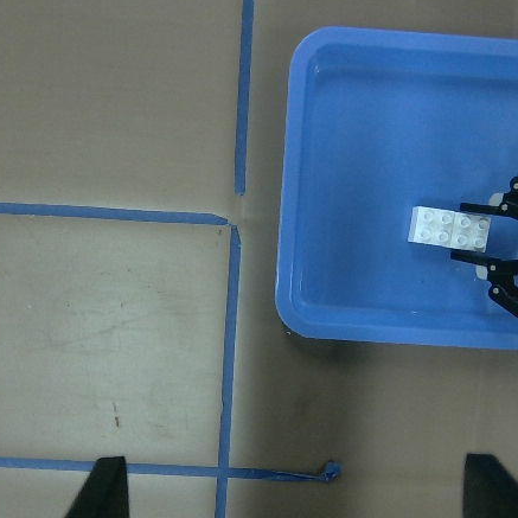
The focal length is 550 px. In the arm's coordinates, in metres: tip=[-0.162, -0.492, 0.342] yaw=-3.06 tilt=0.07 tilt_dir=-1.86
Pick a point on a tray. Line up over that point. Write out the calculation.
Tray: at (403, 120)
Spot straight below the gripper: (262, 309)
Offset right in the image ≈ 0.129 m
Offset up in the image ≈ 0.170 m
Image right, in the arm's axes = (cos(yaw), sin(yaw)) = (cos(-3.06), sin(-3.06)) = (-0.997, -0.082)
Image up, in the arm's axes = (-sin(yaw), cos(yaw)) = (0.082, -0.997)
Move = offset right * image right + offset up * image up = 0.129 * (-0.997, -0.082) + 0.170 * (0.082, -0.997) = (-0.115, -0.180) m
Target = tip + move = (-0.162, -0.492) + (-0.115, -0.180) = (-0.277, -0.672) m
Distance to move = sqrt((-0.115)^2 + (-0.180)^2) = 0.214 m
Lined up already (within 0.02 m)? 0.214 >= 0.02, so no
